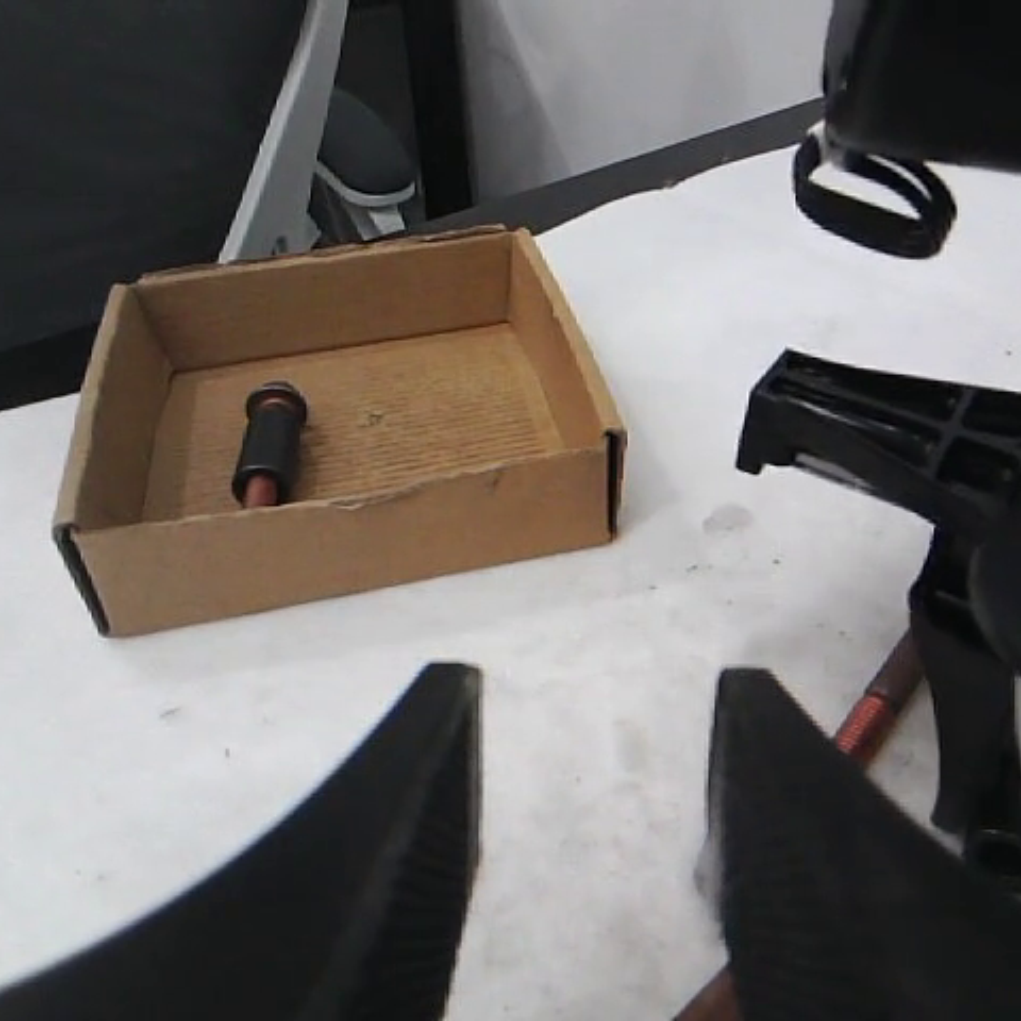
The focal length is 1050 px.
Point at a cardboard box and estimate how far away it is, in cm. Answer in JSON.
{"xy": [462, 437], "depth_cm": 37.0}
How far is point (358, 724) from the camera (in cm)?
26.7
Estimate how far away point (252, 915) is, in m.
0.069
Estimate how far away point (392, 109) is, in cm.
137.4
